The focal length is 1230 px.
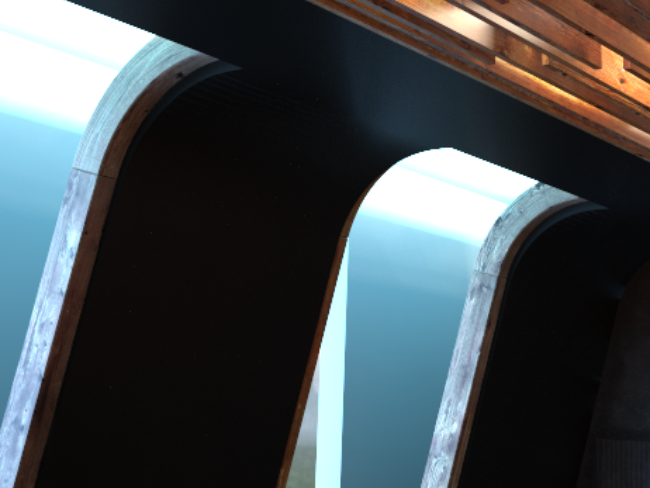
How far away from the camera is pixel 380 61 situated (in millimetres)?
4617

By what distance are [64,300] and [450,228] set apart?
4.93m

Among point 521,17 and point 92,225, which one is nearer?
point 521,17

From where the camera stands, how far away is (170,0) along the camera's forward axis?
13.2ft

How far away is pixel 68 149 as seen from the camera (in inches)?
255

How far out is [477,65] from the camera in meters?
4.24

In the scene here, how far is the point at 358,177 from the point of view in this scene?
20.2 feet

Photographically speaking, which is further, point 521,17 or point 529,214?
point 529,214

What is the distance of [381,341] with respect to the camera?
8.71m

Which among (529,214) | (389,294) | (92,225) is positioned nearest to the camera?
(92,225)

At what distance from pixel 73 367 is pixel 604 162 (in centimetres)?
278

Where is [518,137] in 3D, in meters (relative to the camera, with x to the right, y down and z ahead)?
(0.89, -0.50, 5.73)

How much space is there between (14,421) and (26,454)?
0.15m

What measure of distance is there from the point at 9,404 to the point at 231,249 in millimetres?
1225

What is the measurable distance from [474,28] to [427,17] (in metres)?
0.28

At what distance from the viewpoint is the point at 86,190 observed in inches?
200

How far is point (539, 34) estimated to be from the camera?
3849 mm

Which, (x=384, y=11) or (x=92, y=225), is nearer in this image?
(x=384, y=11)

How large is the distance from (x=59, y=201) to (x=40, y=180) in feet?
0.55

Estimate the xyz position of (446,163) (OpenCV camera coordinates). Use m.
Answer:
(0.86, -0.58, 8.84)

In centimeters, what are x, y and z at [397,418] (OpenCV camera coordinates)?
(49, 119, 880)

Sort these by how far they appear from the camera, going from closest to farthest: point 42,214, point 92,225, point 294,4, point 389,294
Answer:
point 294,4
point 92,225
point 42,214
point 389,294

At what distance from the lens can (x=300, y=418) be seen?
6424mm
